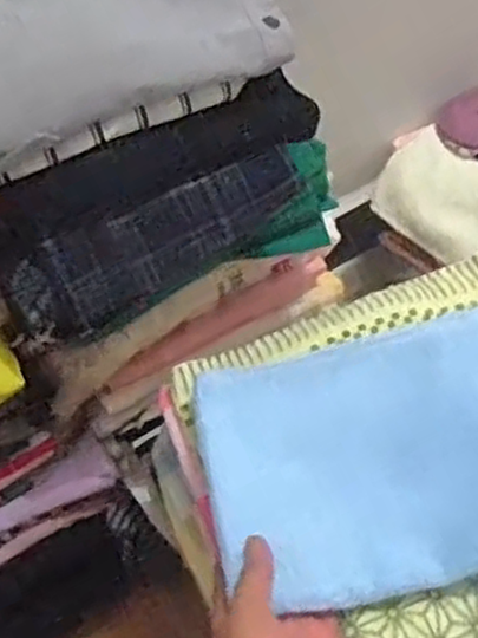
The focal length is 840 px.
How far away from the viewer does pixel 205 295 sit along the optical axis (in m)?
0.717

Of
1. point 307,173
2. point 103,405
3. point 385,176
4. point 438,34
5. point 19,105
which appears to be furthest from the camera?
point 385,176

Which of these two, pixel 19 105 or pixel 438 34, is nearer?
pixel 19 105

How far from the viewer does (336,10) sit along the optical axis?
780mm

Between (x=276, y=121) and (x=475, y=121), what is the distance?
403 mm

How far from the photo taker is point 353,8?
78.0 cm

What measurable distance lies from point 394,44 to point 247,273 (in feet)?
0.911

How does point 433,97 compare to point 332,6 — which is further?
point 433,97

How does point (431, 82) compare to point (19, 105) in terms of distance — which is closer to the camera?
point (19, 105)

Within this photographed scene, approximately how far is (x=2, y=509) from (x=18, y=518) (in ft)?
0.051

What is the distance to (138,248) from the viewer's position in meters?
0.595

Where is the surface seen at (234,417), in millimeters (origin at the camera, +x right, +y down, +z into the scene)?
(-3, 65, 561)

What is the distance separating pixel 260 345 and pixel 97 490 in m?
0.225

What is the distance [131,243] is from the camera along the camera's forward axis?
1.939ft

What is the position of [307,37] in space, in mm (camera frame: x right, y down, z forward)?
(66, -271, 797)

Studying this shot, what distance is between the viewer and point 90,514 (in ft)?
2.470

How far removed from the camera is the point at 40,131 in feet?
1.723

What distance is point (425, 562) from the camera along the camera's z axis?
498 millimetres

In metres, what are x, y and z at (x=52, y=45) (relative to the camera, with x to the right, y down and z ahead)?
(-0.118, -0.172, 0.525)

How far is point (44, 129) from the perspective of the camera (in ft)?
1.726

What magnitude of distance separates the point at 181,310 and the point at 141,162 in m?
0.171

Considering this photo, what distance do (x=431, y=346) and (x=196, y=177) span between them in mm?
200

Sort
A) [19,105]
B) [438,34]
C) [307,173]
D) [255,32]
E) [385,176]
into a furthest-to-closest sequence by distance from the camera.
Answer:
[385,176]
[438,34]
[307,173]
[255,32]
[19,105]
